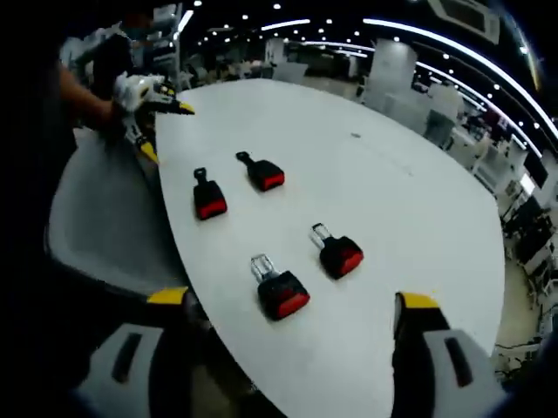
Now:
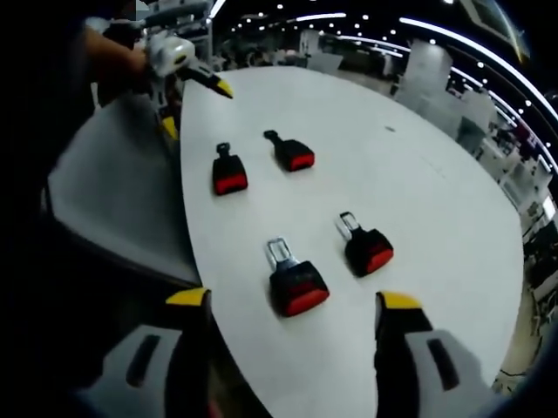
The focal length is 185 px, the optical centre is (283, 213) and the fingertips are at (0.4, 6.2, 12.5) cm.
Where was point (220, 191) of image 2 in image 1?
[203, 216]
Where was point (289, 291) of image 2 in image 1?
[275, 298]
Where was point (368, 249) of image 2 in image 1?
[340, 254]
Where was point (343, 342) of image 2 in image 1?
[328, 337]
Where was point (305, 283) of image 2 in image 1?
[288, 290]
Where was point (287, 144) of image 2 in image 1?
[258, 165]
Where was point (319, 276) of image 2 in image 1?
[299, 283]
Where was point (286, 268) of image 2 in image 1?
[270, 279]
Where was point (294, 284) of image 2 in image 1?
[278, 292]
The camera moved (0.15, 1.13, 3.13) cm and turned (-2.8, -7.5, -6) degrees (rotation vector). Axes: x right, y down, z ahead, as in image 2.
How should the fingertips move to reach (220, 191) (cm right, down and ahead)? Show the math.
Match in image 1: (203, 216)
Lens distortion: too large to triangulate
Depth by eye ≈ 25.7 cm
Right of the camera ≈ -9.3 cm
Down from the camera ≈ -3.2 cm
Offset = (right, down, depth) − fingertips = (-9.3, -3.2, 25.7) − (0.4, 6.2, 12.5) = (-9.7, -9.4, 13.2) cm
Between the fingers? no
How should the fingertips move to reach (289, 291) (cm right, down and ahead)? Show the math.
Match in image 1: (275, 298)
Lens distortion: small
With the camera's turn undone = (275, 298) rotated by (2.8, 7.5, 6) degrees = (291, 287)
Parallax in y = 287 − 291 = -4 px, too small to triangulate
Depth by eye ≈ 16.1 cm
Right of the camera ≈ 0.6 cm
Down from the camera ≈ 7.3 cm
Offset = (right, down, depth) − fingertips = (0.6, 7.3, 16.1) − (0.4, 6.2, 12.5) = (0.2, 1.1, 3.6) cm
Between the fingers? no
